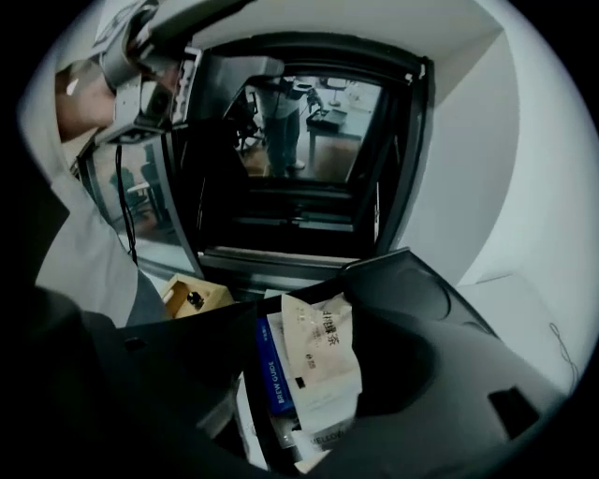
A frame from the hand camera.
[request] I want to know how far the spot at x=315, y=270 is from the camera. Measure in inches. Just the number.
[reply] 24.5
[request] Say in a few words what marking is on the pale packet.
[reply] Dark printed characters
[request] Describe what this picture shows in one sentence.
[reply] A fisheye view from a gripper shows a blue item and a pale packet near the dark gripper parts, with a black-framed window or glass panel behind showing a person standing.
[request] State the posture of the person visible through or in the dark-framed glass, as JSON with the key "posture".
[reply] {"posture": "standing"}
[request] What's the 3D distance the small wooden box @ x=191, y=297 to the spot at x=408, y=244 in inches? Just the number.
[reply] 39.7
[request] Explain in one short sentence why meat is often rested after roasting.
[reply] Resting lets the juices settle back into the meat so it stays moist when cut.
